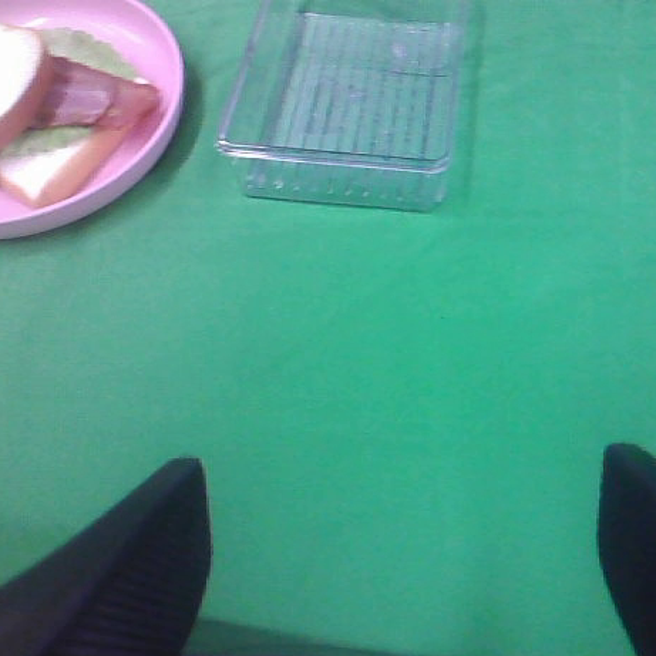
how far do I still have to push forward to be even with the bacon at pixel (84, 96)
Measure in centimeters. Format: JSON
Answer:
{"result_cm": 35.9}
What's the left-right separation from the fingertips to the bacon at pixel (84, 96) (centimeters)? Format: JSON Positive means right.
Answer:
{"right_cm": -18.2}
